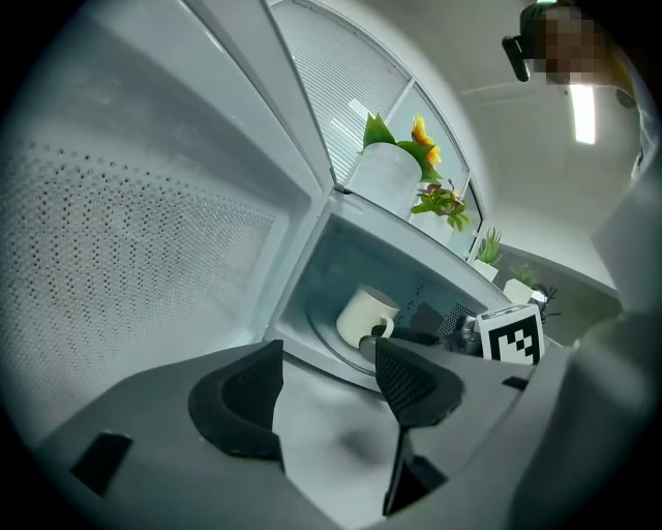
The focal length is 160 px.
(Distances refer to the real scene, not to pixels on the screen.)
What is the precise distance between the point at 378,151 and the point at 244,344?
307mm

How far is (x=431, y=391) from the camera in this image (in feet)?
0.145

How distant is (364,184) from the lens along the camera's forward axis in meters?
0.210

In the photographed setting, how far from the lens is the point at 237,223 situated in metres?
0.080

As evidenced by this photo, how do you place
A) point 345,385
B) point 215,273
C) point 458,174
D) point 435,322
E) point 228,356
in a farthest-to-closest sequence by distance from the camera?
point 458,174 → point 435,322 → point 345,385 → point 215,273 → point 228,356

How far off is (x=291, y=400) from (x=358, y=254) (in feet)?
1.214

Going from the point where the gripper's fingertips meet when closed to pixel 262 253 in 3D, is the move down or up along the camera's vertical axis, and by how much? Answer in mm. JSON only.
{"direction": "up", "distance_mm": 63}

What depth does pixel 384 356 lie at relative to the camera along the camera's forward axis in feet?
0.268

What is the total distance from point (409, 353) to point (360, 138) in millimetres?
1018

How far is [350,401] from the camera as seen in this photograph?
191 millimetres

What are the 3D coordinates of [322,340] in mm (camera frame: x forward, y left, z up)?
(224, 14, -115)

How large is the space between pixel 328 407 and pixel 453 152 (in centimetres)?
195.1

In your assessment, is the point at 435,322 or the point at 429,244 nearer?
the point at 429,244

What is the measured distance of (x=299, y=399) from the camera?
0.529 ft

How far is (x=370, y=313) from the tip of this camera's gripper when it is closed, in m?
0.142

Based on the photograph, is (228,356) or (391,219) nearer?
(228,356)

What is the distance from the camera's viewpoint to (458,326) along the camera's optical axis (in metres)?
0.157

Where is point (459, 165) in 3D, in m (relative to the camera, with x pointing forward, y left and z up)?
(1.156, -1.302, 1.017)

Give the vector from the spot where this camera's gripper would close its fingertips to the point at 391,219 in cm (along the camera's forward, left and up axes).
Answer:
(6.5, -6.3, 10.7)

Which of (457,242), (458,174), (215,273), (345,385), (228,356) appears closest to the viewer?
(228,356)

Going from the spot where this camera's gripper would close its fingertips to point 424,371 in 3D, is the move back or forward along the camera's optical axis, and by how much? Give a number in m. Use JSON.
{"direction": "back", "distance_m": 0.059}

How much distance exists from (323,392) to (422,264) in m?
0.225

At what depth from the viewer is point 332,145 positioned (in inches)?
27.33

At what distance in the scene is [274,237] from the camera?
0.125 meters

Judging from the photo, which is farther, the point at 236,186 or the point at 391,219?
the point at 391,219

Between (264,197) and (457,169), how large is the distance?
1914mm

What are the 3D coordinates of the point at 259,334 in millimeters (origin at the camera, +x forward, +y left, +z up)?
(179, 92, -89)
